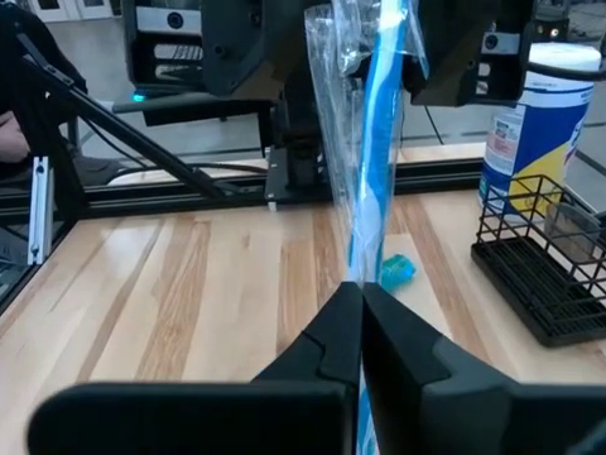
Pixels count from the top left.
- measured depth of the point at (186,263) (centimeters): 53.6
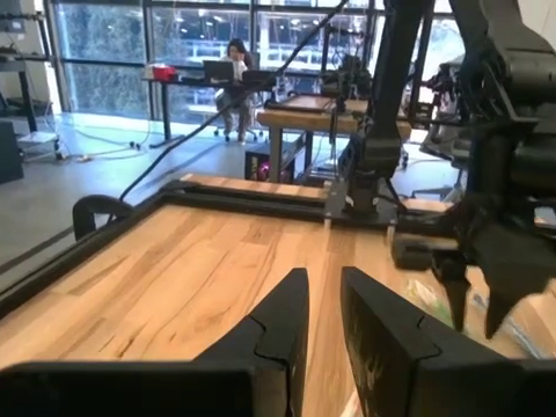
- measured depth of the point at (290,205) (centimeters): 68.8
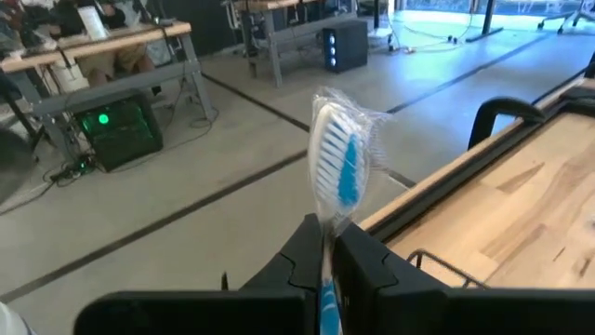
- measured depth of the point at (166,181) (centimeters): 218.2
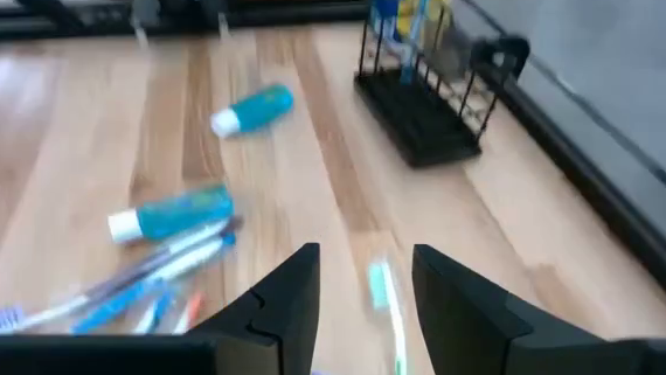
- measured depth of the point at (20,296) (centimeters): 25.9
